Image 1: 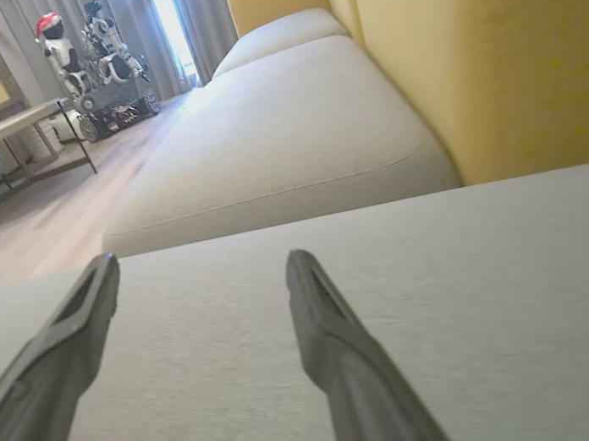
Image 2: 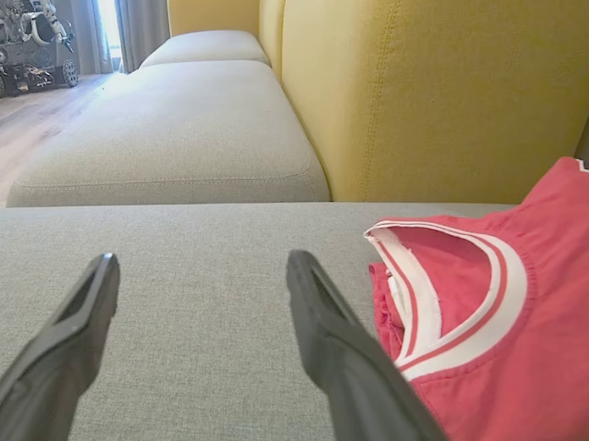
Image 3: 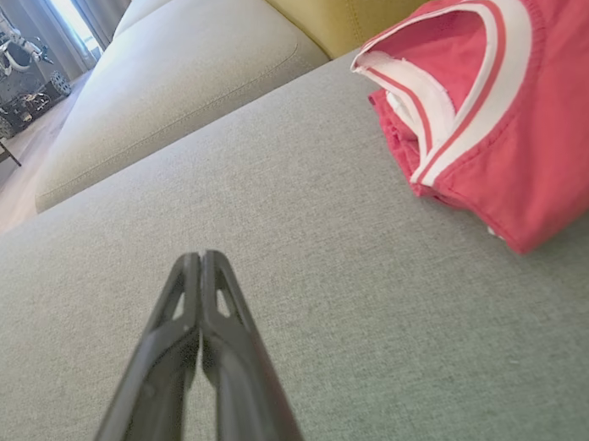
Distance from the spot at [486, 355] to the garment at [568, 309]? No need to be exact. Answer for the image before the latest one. 50 millimeters
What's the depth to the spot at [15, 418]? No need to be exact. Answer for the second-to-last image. 56 millimeters
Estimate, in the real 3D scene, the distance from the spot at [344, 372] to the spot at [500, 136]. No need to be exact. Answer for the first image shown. 520 millimeters
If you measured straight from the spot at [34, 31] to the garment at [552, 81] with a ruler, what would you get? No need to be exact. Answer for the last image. 4038 millimeters
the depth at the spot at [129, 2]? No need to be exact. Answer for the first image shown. 3345 millimeters
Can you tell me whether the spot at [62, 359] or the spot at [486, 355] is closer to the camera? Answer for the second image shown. The spot at [62, 359]
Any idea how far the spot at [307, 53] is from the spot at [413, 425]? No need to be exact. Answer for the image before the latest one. 1016 millimeters
